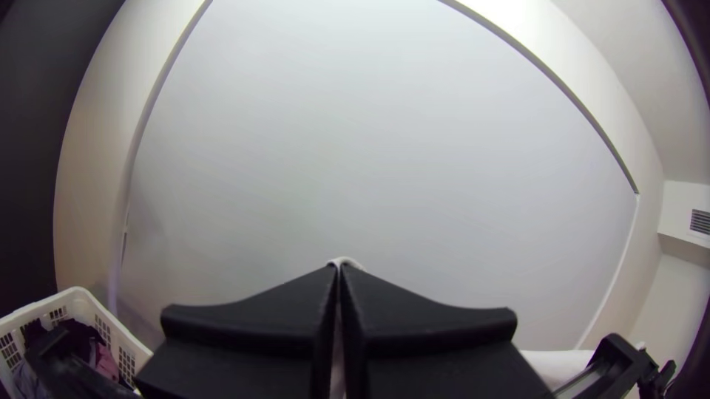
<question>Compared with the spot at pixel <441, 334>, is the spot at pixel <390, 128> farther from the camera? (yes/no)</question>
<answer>yes</answer>
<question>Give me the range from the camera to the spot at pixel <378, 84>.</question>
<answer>That's 54.8 centimeters.</answer>
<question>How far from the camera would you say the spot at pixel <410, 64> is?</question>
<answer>I'd estimate 53.8 centimeters.</answer>
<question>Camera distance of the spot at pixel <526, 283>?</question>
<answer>The depth is 59.4 centimeters.</answer>
